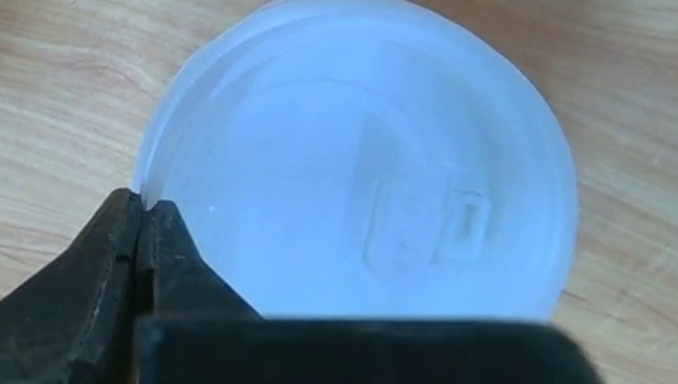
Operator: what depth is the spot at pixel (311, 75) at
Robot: 15.9 cm.
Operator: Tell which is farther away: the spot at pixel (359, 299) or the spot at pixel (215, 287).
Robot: The spot at pixel (359, 299).
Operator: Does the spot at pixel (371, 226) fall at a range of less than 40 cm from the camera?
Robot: Yes.
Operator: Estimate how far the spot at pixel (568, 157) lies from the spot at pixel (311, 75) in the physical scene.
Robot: 5.9 cm.
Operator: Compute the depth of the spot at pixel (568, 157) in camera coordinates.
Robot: 17.6 cm.
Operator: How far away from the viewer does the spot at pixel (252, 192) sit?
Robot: 16.5 cm.
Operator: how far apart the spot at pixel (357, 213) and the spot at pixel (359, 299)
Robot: 2.1 cm.
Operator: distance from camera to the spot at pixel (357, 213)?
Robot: 17.6 cm.
